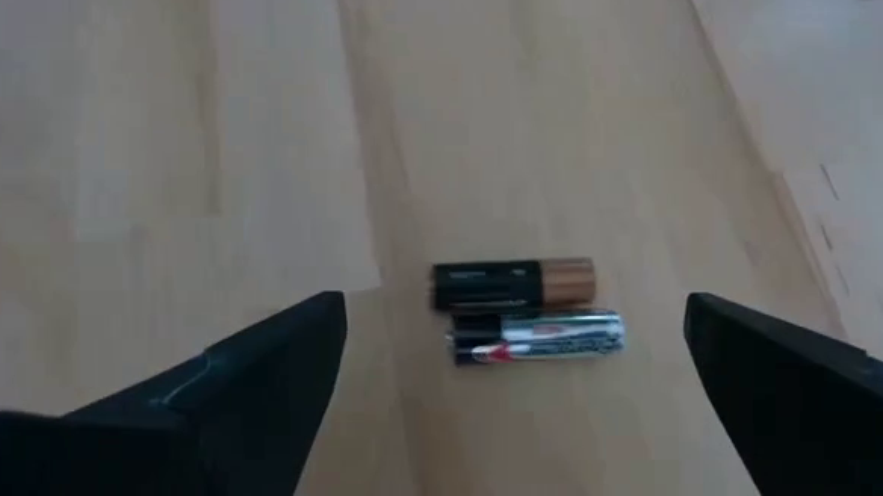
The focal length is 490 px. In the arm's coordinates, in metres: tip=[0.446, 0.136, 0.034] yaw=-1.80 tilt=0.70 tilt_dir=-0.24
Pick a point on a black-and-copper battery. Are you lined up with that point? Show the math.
Black-and-copper battery: pixel (513, 283)
Going straight down, the gripper lands at: (501, 329)
Offset right in the picture ≈ 0.004 m
Offset up in the picture ≈ 0.013 m
Picture right, in the arm's axes = (cos(yaw), sin(yaw)) = (cos(-1.80), sin(-1.80)) = (-0.227, -0.974)
Picture up, in the arm's axes = (-sin(yaw), cos(yaw)) = (0.974, -0.227)
Move = offset right · picture right + offset up · picture up = 0.004 · (-0.227, -0.974) + 0.013 · (0.974, -0.227) = (0.012, -0.007) m
Goal = tip + move = (0.446, 0.136) + (0.012, -0.007) = (0.458, 0.129) m
Length of the move = √(0.012² + (-0.007)²) = 0.014 m
Lined up (within 0.02 m)? 0.014 < 0.02, so yes
